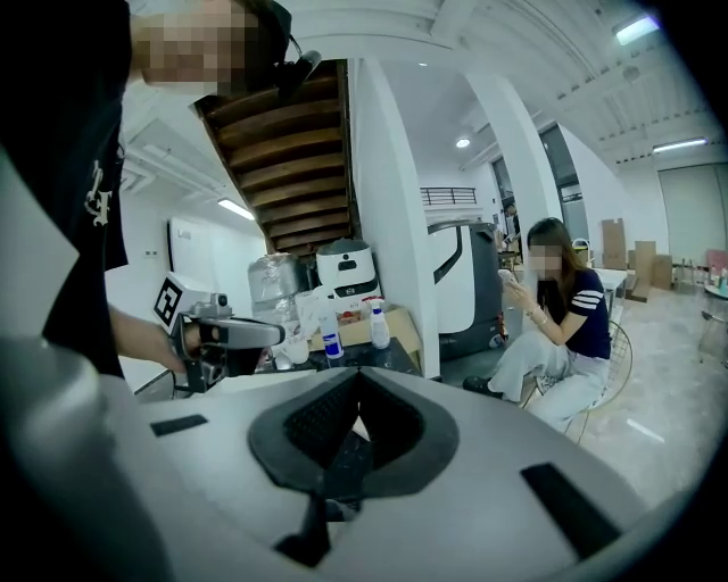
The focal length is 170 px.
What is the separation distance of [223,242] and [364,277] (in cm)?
313.7

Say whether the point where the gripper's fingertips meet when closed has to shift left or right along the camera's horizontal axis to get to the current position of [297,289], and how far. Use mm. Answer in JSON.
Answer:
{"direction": "left", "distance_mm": 641}

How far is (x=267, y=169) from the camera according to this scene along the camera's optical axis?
1.496m

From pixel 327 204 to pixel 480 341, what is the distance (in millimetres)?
2223

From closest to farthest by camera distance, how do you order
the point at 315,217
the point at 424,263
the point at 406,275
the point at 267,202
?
the point at 424,263 → the point at 406,275 → the point at 267,202 → the point at 315,217

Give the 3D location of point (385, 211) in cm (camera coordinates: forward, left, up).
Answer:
(118.5, -15.8, 54.5)

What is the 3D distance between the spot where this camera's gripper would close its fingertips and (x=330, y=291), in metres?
0.457

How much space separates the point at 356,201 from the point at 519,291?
2.450 meters

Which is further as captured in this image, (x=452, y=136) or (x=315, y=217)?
(x=452, y=136)

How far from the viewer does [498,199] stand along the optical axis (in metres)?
5.277

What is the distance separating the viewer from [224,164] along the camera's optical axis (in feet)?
3.905

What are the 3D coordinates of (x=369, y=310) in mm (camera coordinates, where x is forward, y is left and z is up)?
(1324, -45, -188)

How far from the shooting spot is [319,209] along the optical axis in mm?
2055

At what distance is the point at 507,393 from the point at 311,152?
2.439 m

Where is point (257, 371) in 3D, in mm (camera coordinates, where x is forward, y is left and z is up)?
(533, 386, -309)

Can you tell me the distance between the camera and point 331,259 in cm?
149.5

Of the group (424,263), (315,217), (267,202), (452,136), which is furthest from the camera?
(452,136)

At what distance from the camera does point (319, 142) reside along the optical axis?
1345 millimetres

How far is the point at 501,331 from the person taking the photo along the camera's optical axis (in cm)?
115.7

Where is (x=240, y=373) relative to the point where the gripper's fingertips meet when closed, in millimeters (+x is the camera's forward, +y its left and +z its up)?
(101, 176, -76)

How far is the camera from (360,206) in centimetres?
226.8

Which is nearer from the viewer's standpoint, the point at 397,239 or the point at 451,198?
the point at 397,239

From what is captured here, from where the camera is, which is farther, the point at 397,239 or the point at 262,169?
the point at 262,169

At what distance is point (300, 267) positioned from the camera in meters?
1.739

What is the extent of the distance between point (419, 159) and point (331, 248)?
6.077 meters

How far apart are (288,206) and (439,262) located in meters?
1.940

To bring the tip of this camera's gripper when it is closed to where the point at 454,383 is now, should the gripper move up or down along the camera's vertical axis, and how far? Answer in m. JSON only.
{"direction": "down", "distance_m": 0.598}
